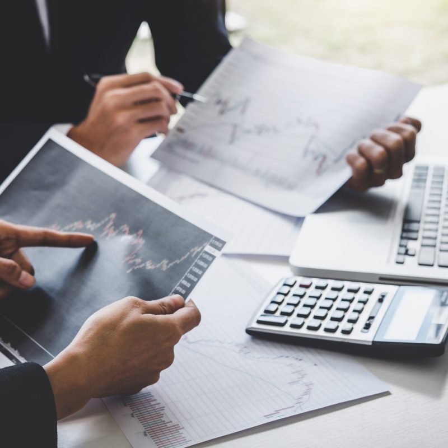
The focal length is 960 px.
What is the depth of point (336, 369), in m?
0.714
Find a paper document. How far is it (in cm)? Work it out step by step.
Pixel: (280, 127)
Opposite edges: (153, 156), (417, 91)
Size in pixels = √((417 − 153)² + (156 − 91)²) = 272 px
Actual size ≈ 27.5 cm
Distance from the camera = focal length × actual size ÷ size in pixels = 960 × 27.5 ÷ 272 = 97.1 cm
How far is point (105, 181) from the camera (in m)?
0.852
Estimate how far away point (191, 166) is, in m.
0.980
